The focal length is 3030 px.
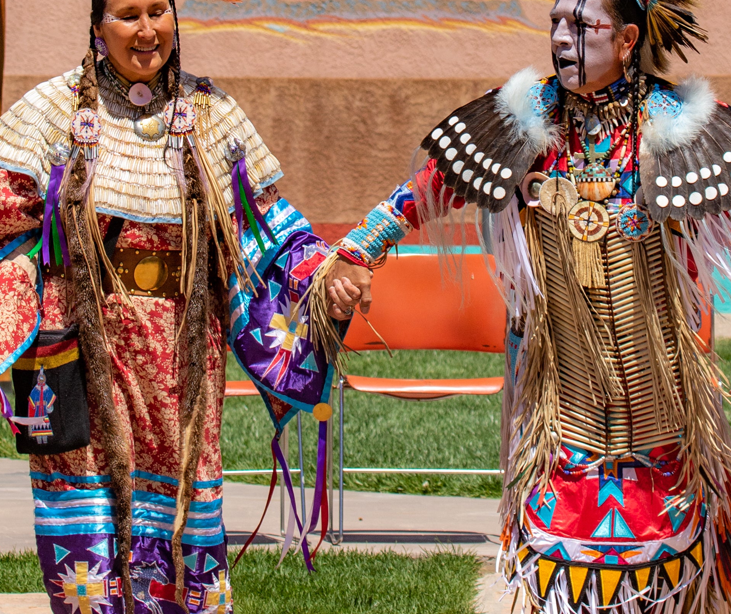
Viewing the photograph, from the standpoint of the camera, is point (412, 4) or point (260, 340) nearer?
point (260, 340)

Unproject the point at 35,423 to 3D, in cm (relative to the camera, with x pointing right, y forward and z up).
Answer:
(-82, 756, -29)

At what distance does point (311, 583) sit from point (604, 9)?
4009mm

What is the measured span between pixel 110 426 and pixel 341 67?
2016 centimetres

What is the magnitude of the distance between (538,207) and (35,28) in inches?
795

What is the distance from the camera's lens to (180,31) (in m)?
27.5

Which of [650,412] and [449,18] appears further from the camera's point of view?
[449,18]

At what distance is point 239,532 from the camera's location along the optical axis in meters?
12.7

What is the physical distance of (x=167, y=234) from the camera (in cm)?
770

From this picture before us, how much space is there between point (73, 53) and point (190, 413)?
19997mm

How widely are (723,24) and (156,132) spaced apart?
19.9m

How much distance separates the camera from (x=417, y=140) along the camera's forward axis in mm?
27542

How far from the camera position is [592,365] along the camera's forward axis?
7542 millimetres

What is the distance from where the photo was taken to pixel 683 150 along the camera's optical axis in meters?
7.41

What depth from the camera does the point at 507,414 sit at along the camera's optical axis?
8.02 m

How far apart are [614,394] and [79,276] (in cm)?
137

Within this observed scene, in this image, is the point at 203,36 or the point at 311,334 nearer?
the point at 311,334

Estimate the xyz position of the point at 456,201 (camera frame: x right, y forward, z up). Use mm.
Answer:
(233, 7744, 269)

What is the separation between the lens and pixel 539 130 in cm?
756

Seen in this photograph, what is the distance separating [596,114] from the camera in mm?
7619

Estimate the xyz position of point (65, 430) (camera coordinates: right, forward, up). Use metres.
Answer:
(-0.74, 7.48, -0.31)
